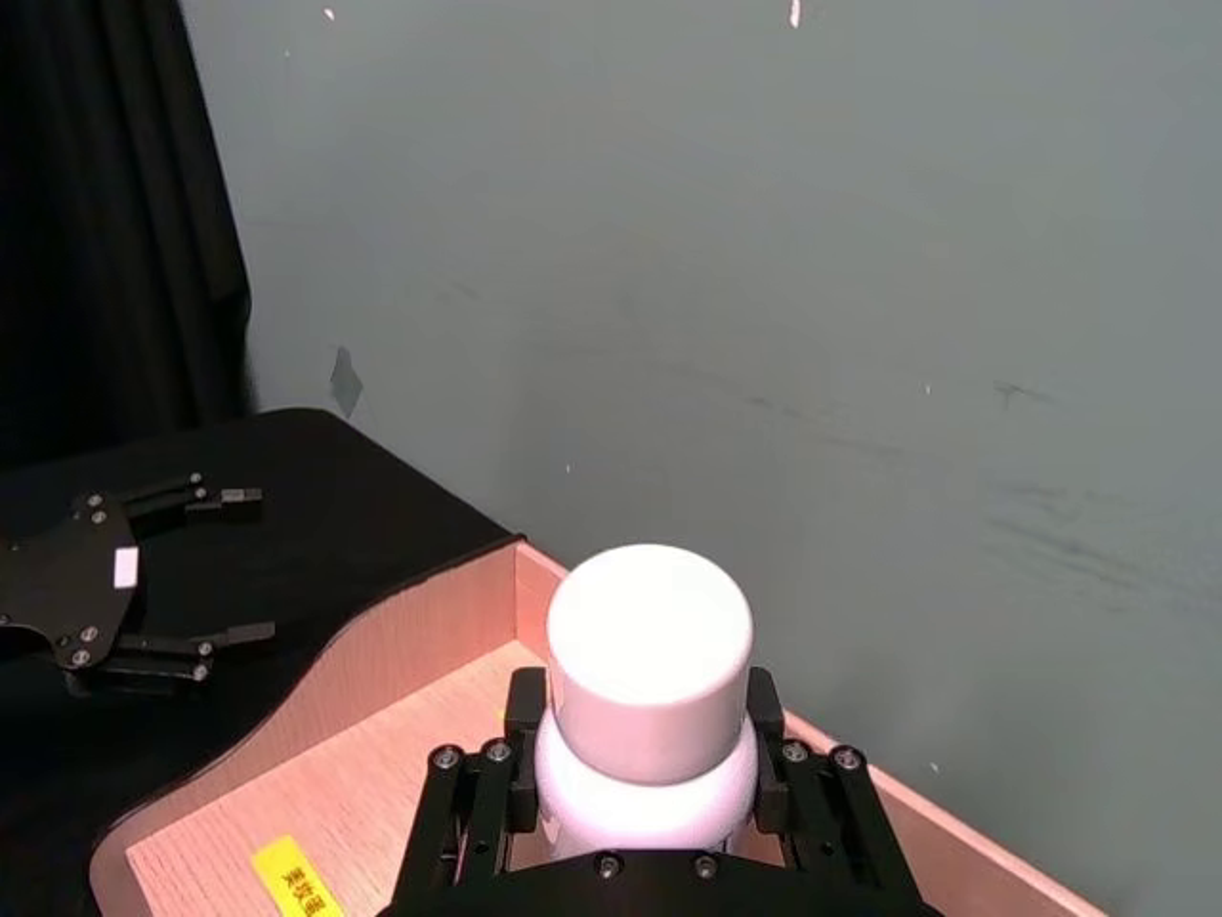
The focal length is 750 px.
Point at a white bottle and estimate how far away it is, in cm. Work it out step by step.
Position in the image: (646, 736)
Endpoints: (550, 703), (744, 696)
Size in the image = sqrt((744 - 550)^2 + (703 - 696)^2) = 194 px
Real size ≈ 3.2 cm
Depth = focal length * real size / size in the image = 750 * 3.2 / 194 = 12.4 cm
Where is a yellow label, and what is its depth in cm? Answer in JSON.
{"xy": [291, 877], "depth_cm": 25.0}
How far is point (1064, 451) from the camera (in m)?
0.31
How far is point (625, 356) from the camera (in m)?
0.47
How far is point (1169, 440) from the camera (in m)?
0.28
